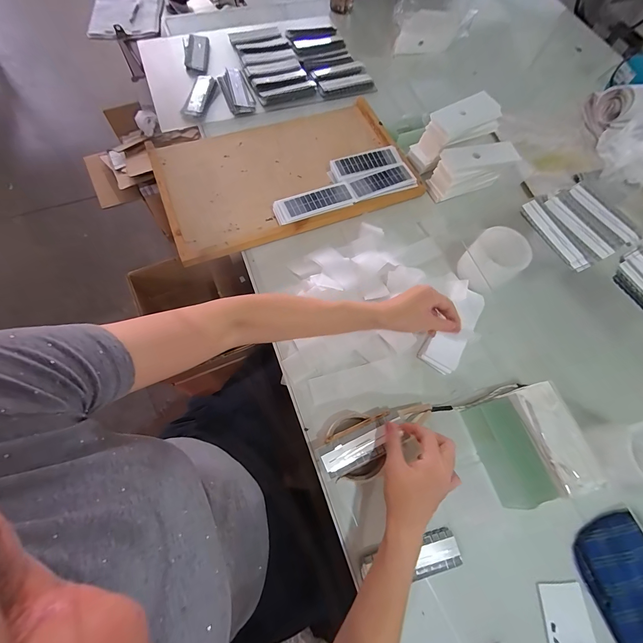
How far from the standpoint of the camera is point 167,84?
88.9cm

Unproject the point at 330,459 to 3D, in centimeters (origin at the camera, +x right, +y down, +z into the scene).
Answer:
(1.2, 18.7, 42.5)

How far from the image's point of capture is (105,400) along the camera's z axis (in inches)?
10.04

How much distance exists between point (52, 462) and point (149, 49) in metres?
1.078

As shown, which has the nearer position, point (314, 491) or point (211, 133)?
point (211, 133)

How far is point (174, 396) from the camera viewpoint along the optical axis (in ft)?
2.607

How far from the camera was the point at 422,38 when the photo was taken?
2.854 feet

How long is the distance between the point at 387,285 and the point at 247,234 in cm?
28.0

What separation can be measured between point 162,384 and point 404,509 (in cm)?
65.0

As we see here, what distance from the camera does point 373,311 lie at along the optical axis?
421 mm

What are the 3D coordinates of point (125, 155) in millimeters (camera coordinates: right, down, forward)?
(-599, -507, 961)

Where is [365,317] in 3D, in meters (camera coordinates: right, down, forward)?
(0.060, -0.006, 0.425)

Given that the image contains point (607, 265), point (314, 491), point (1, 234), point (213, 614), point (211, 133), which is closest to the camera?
point (213, 614)

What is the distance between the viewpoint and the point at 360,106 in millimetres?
770

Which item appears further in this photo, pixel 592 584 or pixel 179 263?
pixel 179 263

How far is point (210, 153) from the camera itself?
66.6cm

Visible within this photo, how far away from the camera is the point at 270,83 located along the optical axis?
2.528ft

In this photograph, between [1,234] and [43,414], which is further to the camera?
[1,234]

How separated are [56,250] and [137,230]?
15.82 inches

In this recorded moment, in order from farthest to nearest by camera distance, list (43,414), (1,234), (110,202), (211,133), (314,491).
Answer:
(1,234)
(110,202)
(314,491)
(211,133)
(43,414)

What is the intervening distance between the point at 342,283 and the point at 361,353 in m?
0.122

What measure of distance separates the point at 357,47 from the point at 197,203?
2.357 ft

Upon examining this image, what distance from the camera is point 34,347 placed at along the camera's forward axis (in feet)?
0.708
